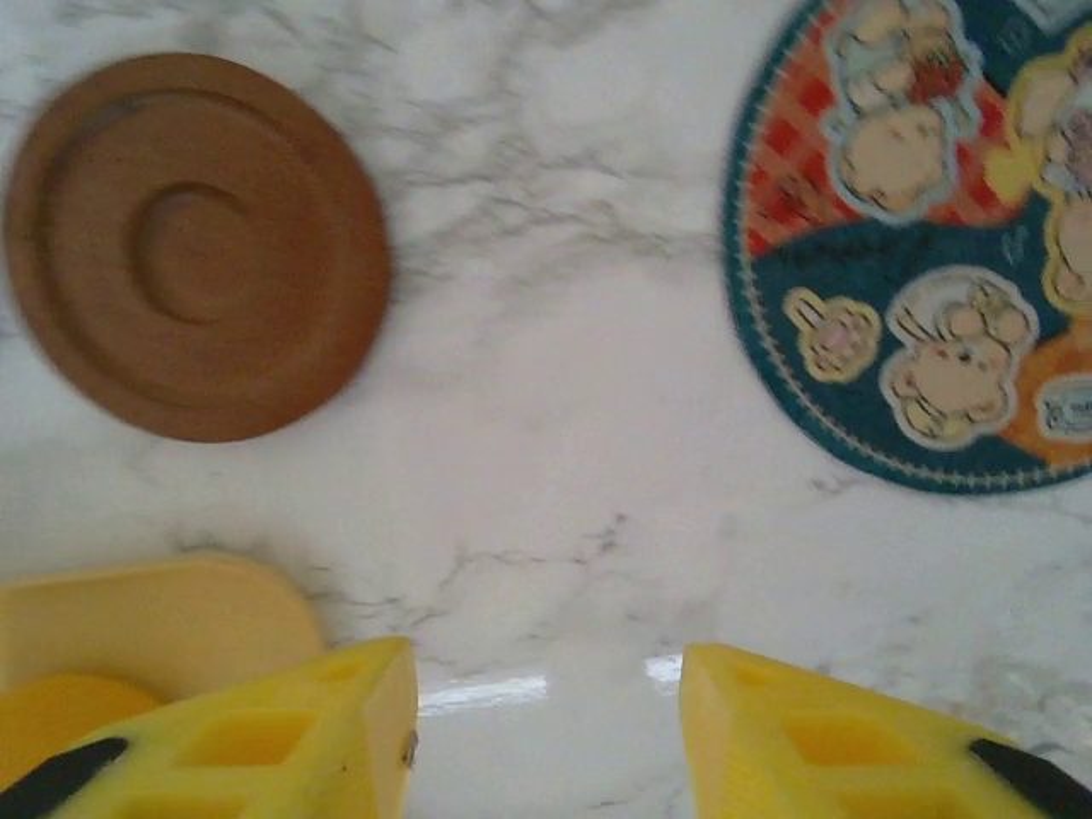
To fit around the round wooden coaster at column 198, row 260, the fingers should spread 11 centimetres.
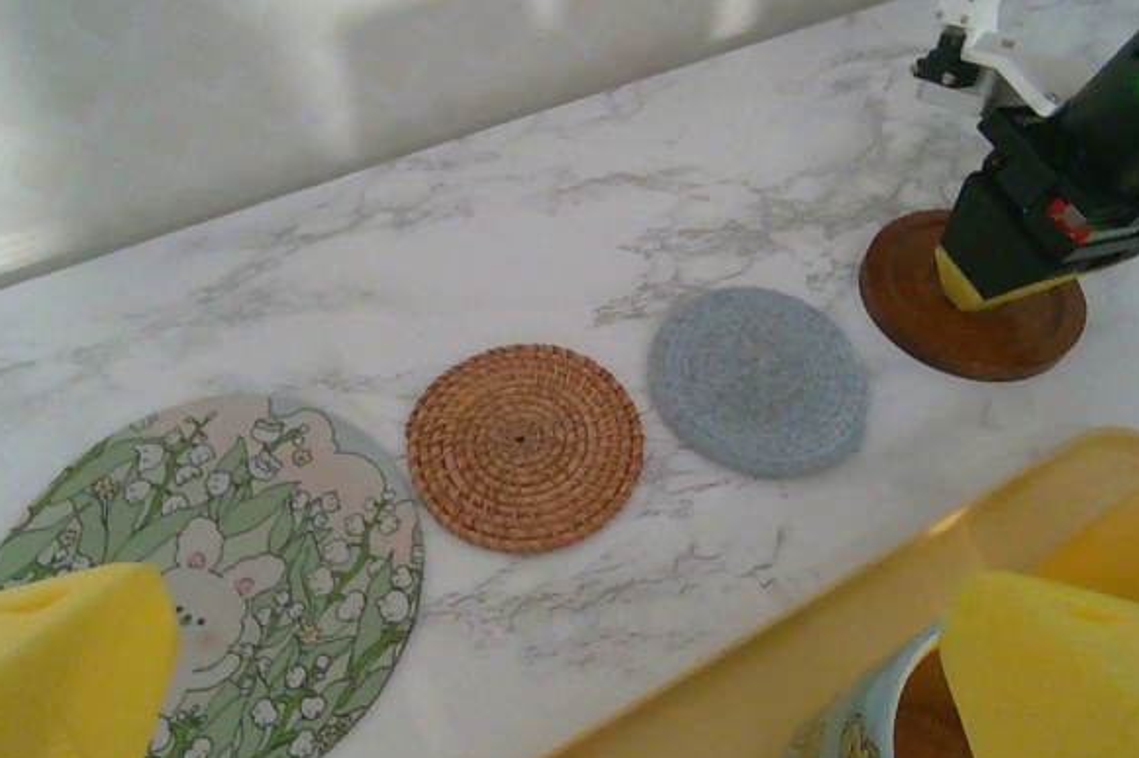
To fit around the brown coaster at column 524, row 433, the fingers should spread 10 centimetres.
